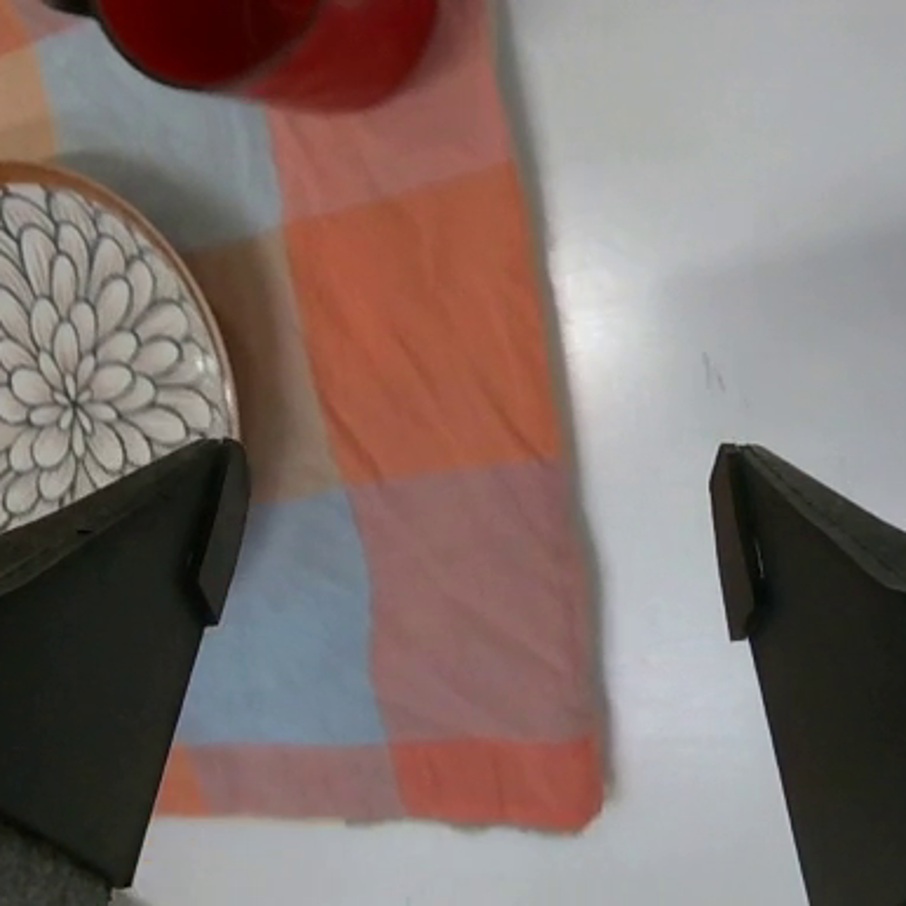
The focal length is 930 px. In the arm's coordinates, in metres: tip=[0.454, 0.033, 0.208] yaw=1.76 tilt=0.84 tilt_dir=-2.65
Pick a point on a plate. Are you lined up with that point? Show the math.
Plate: pixel (29, 350)
Where the gripper would land, going straight down: (664, 362)
Offset right in the image ≈ -0.275 m
Offset up in the image ≈ -0.003 m
Image right, in the arm's axes = (cos(yaw), sin(yaw)) = (cos(1.76), sin(1.76)) = (-0.188, 0.982)
Image up, in the arm's axes = (-sin(yaw), cos(yaw)) = (-0.982, -0.188)
Move = offset right · image right + offset up · image up = -0.275 · (-0.188, 0.982) + (-0.003) · (-0.982, -0.188) = (0.055, -0.269) m
Target = tip + move = (0.454, 0.033) + (0.055, -0.269) = (0.509, -0.236) m
Length of the move = √(0.055² + (-0.269)²) = 0.275 m
Lined up (within 0.02 m)? 0.275 ≥ 0.02, so no
